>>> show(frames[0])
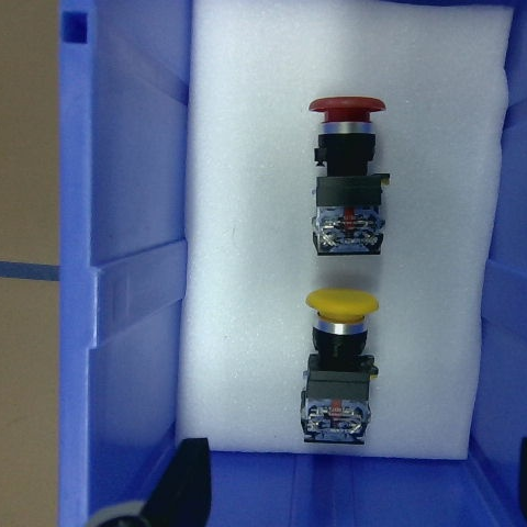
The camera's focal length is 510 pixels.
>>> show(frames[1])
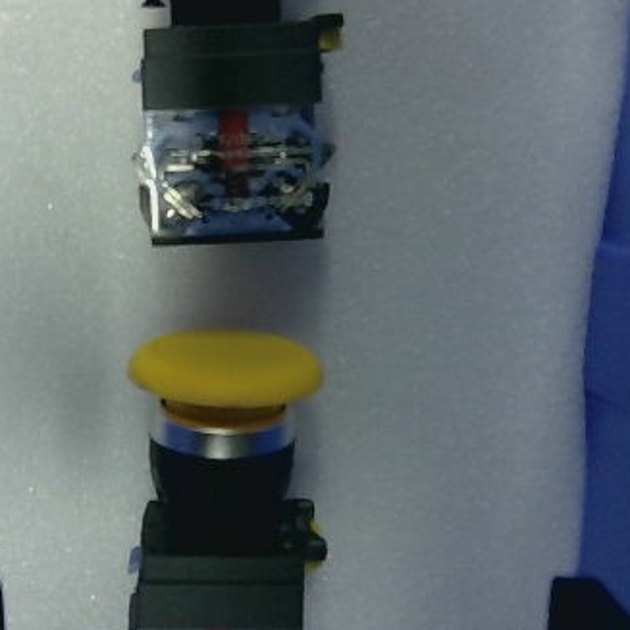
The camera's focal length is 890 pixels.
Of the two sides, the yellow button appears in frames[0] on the right.
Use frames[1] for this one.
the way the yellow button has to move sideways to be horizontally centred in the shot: right.
